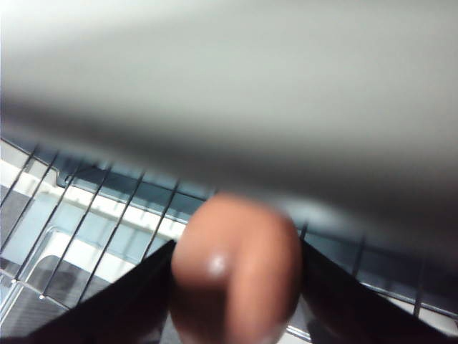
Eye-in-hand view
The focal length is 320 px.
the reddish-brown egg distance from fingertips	4 centimetres
